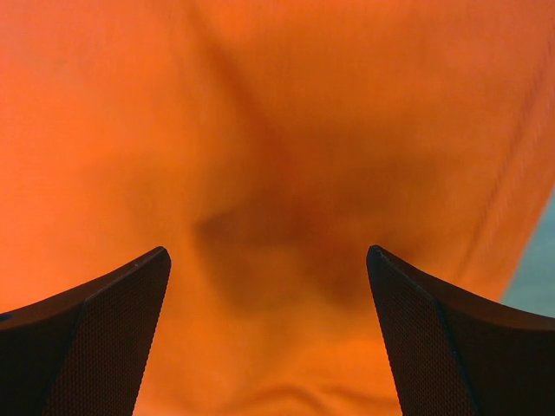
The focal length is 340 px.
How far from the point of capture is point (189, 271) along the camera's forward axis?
0.574 ft

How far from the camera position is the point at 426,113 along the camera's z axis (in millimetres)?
125

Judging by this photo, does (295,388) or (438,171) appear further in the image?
(295,388)

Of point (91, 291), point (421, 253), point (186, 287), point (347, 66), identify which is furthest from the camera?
point (186, 287)

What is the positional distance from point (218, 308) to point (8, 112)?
138mm

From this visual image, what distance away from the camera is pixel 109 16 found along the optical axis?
13.1 cm

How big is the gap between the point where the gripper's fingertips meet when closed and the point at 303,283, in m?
0.030

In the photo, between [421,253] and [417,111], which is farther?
[421,253]

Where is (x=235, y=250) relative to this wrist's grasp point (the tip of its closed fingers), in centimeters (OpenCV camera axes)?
(-1.5, 0.0, 1.6)

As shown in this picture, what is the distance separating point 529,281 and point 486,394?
0.345ft

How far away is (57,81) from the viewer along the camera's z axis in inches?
5.71

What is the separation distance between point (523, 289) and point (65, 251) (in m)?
0.228

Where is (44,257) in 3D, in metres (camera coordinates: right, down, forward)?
(-0.133, 0.027, 0.190)

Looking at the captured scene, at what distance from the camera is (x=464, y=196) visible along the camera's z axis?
0.444 feet

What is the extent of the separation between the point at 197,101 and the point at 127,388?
0.107 meters

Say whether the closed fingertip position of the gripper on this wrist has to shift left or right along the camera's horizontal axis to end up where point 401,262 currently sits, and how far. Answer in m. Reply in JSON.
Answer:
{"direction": "right", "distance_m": 0.049}

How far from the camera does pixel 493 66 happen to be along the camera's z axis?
0.380 ft

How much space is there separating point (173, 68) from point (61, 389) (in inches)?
4.45

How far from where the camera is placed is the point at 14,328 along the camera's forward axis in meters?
0.066

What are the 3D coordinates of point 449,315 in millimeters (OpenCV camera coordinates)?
(39, 24, 77)

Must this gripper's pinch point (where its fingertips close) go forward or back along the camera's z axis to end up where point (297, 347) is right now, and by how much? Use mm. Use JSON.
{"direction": "forward", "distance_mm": 35}

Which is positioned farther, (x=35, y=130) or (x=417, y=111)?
(x=35, y=130)

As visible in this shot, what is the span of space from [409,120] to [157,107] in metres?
0.101

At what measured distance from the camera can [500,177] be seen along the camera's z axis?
13.0 cm

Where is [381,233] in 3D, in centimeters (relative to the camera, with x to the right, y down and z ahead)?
(4.4, 1.0, 14.8)

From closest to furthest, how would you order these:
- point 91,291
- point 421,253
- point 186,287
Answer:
point 91,291, point 421,253, point 186,287

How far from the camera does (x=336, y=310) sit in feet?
0.556
